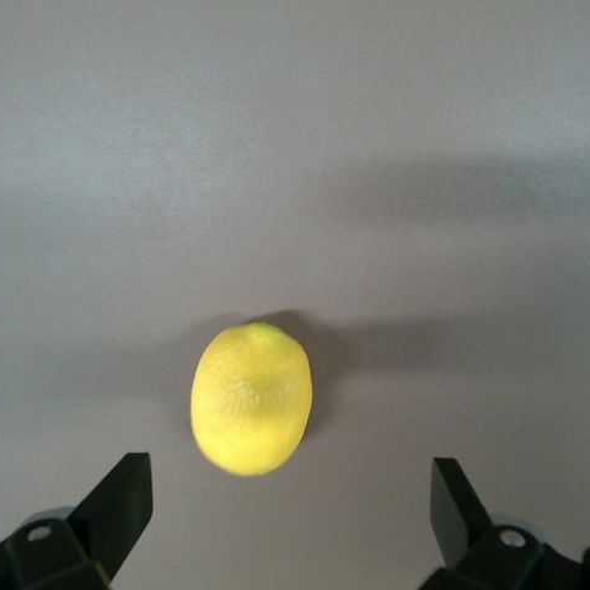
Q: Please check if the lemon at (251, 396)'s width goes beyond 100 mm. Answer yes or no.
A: No
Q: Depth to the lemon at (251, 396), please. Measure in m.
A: That's 0.226 m.
